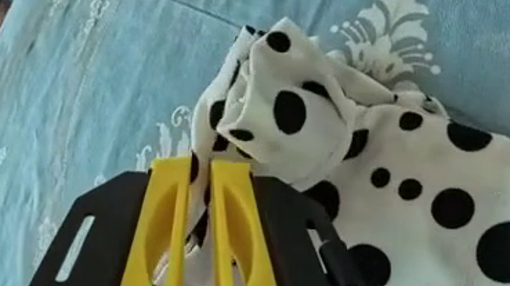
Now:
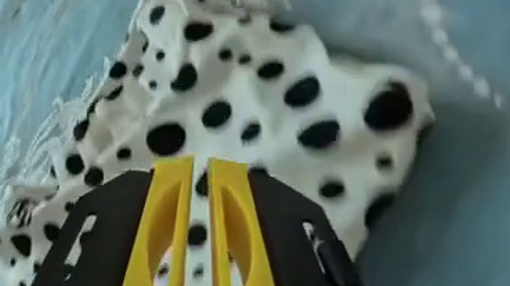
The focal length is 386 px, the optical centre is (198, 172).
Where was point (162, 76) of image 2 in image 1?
hidden
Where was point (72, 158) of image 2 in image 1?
hidden
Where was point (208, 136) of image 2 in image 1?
hidden
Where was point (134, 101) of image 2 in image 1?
hidden
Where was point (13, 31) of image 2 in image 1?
[29, 72]
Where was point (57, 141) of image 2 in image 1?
hidden
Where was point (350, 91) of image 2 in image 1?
out of view
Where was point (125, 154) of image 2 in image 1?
out of view
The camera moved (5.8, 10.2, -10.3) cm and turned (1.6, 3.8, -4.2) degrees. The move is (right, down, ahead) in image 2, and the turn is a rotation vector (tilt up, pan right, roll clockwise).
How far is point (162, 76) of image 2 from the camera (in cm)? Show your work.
Match in image 1: hidden, so can't triangulate
Estimated depth ≈ 33.5 cm
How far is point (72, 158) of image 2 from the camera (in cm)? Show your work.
Match in image 1: hidden, so can't triangulate
Estimated depth ≈ 38.9 cm
